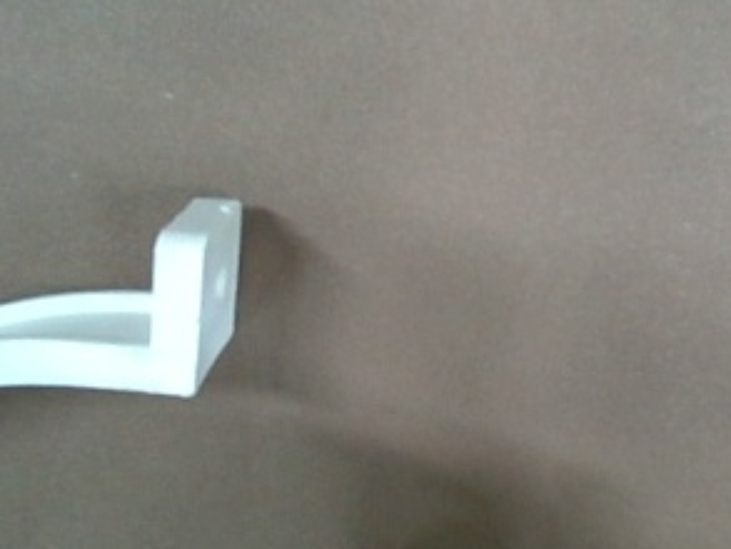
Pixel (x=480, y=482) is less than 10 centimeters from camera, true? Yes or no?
No.
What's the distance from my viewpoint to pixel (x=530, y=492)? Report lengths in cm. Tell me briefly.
Pixel (x=530, y=492) lies at roughly 16.7 centimeters from the camera.
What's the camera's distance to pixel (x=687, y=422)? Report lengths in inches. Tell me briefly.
Pixel (x=687, y=422) is at a depth of 6.3 inches.
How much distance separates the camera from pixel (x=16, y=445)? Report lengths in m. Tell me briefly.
The distance from the camera to pixel (x=16, y=445) is 0.179 meters.
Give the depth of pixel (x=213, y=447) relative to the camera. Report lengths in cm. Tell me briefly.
The distance between the lens and pixel (x=213, y=447) is 17.4 centimeters.
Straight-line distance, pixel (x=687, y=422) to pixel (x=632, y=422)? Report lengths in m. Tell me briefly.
The direct distance between pixel (x=687, y=422) and pixel (x=632, y=422) works out to 0.010 meters.
